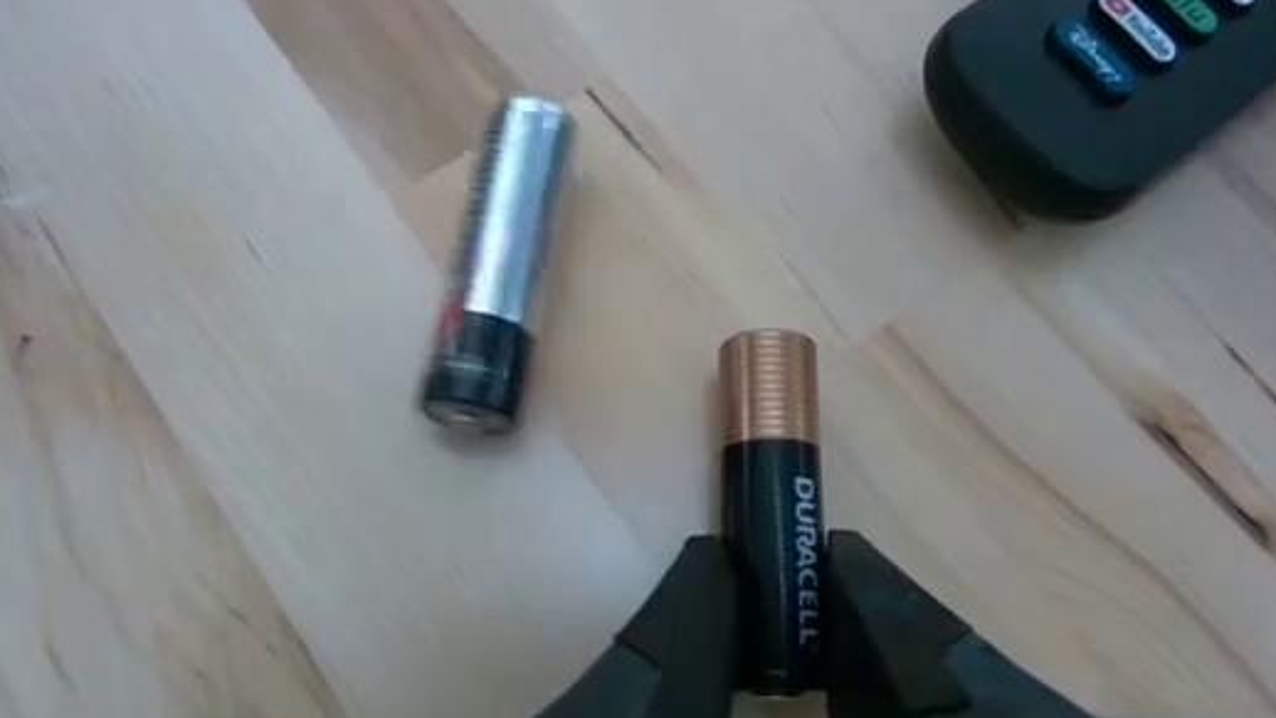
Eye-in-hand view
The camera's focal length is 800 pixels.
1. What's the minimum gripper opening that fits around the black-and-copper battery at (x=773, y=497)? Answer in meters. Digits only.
0.013
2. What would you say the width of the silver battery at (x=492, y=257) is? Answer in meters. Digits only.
0.012
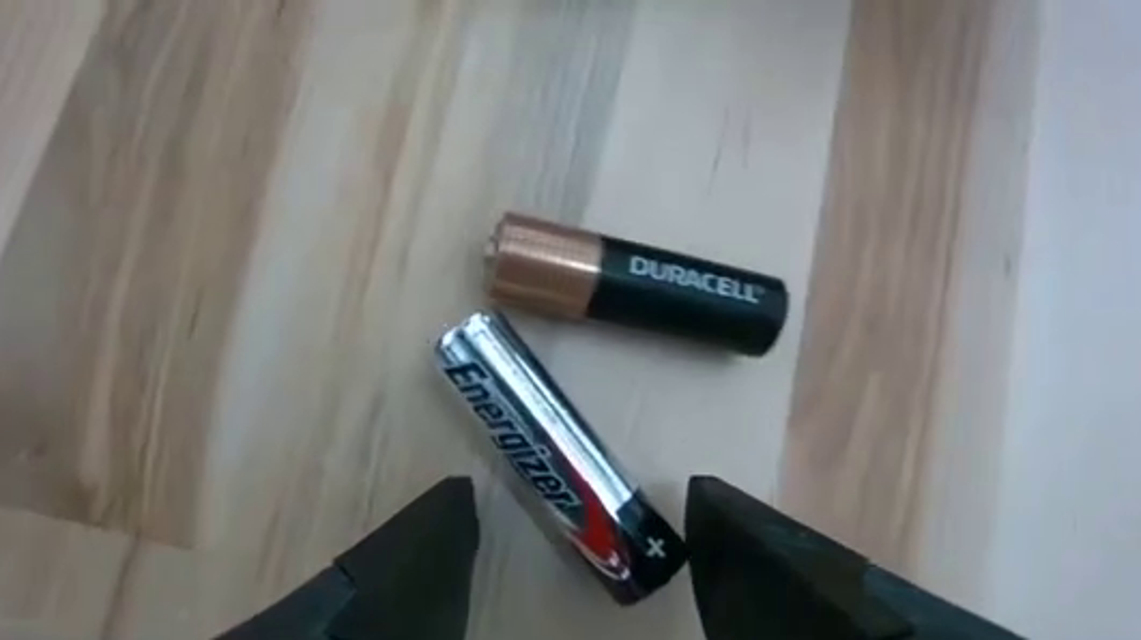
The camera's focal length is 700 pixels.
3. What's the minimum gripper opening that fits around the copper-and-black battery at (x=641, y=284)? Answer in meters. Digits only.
0.013
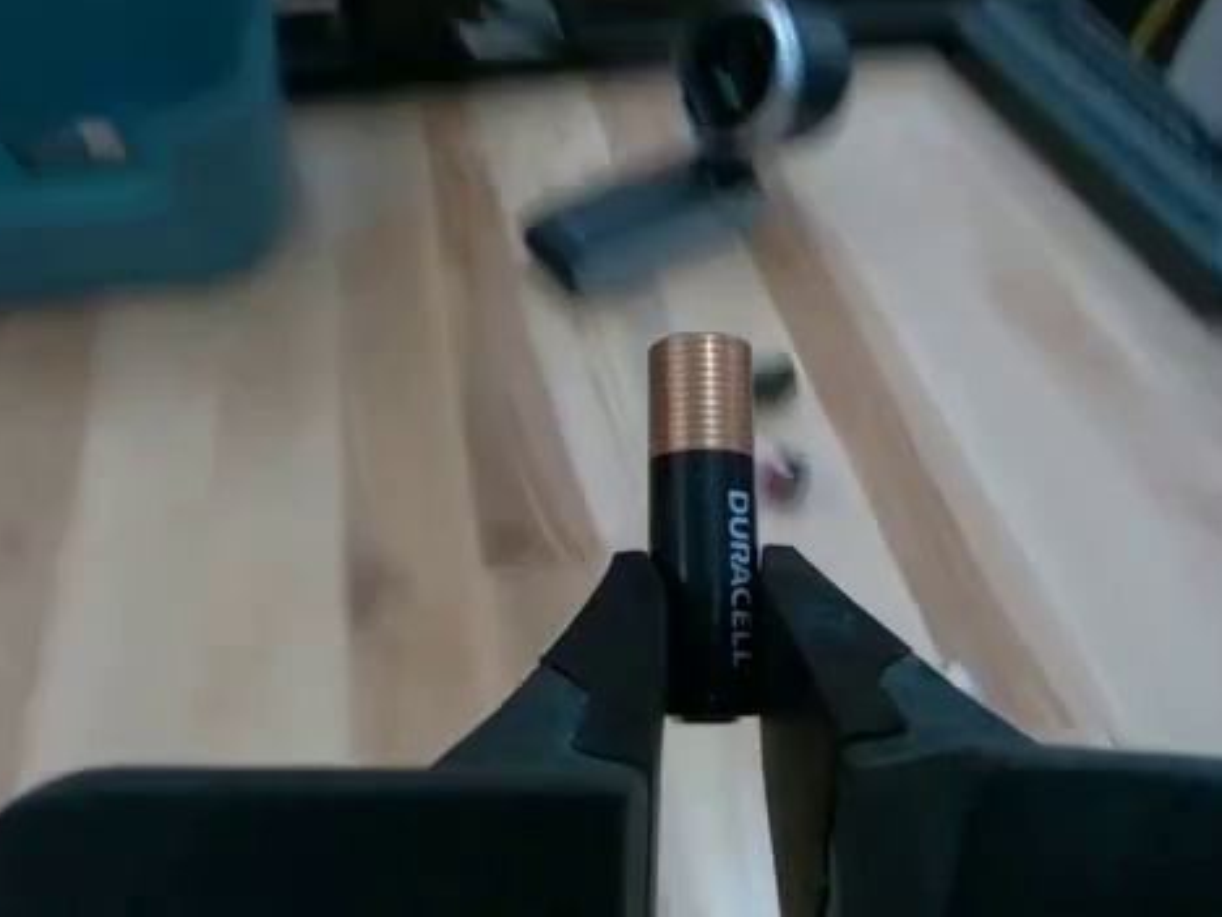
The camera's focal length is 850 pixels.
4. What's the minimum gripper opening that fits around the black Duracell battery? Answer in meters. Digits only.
0.013
